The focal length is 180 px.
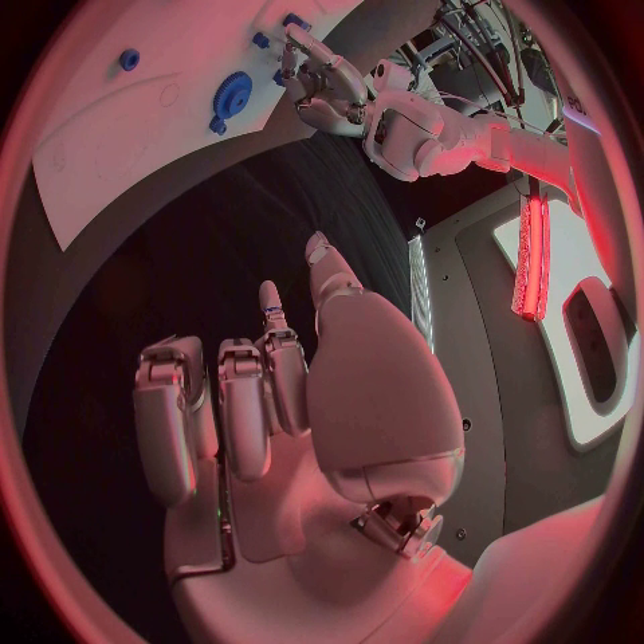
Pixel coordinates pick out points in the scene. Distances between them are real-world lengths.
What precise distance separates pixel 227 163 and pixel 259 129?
9.0 cm

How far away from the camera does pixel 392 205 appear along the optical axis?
2583 mm

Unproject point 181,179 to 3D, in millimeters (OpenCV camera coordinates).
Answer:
(-223, -189, 214)

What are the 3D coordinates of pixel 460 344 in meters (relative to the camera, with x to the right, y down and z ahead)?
(1.298, 0.164, 1.317)

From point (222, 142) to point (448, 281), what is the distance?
2.27m

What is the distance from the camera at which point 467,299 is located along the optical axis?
57.62 inches

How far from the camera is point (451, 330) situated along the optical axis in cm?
144.5

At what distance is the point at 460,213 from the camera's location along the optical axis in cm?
216.1

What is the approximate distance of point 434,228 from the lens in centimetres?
245.8

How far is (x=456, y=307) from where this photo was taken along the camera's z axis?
151.5 cm

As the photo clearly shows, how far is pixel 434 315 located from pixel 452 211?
1.87 meters

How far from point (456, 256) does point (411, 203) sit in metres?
1.12

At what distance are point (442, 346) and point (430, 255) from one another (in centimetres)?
127.4

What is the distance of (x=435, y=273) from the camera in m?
1.96

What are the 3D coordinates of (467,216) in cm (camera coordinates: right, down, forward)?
(232.7, -129.5, 202.8)

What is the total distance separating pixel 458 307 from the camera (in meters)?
1.50

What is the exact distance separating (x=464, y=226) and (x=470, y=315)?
1.41 meters

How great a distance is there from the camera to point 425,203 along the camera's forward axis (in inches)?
93.97
